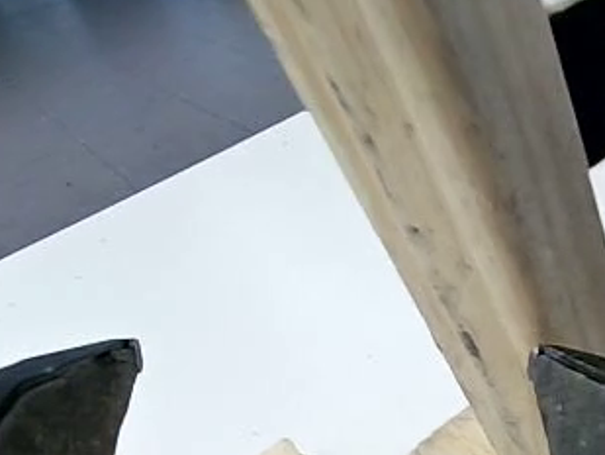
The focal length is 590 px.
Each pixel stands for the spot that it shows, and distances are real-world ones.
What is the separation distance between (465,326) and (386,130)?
0.144 ft

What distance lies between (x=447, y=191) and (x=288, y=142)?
331 millimetres

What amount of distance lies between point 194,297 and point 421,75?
230 millimetres

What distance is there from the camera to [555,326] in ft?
0.35

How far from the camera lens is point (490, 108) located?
0.09 meters

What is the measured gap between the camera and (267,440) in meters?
0.21

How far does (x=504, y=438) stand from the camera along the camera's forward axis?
0.420 ft

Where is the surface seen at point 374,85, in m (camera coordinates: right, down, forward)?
(0.012, -0.022, 0.097)

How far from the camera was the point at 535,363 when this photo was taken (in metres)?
0.08

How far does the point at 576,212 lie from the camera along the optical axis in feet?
0.34

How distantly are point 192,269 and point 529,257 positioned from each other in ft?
0.80

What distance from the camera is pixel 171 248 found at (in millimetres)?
346

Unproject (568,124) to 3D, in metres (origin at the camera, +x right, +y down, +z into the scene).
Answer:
(0.045, -0.017, 0.101)

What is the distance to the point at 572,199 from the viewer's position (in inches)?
4.08

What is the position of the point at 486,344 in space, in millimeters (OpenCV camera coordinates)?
(37, 23, 115)

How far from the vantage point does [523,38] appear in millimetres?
94
